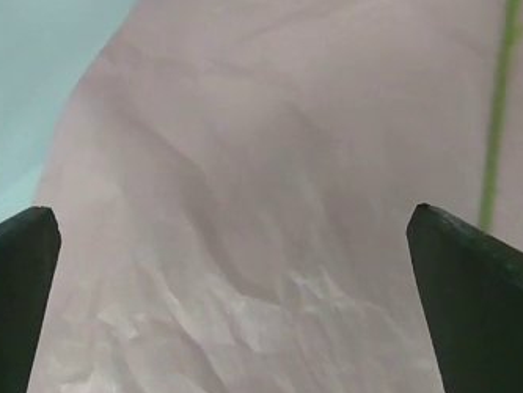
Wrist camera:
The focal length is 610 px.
> The paper at column 289, row 91, left of the hand or right of it? Tell me briefly.
Easy: right.
> Project the fingertip-to-paper at column 289, row 91 vector onto the approach axis: how long is it in millimetres? Tell me briefly.
174 mm in the pointing direction.
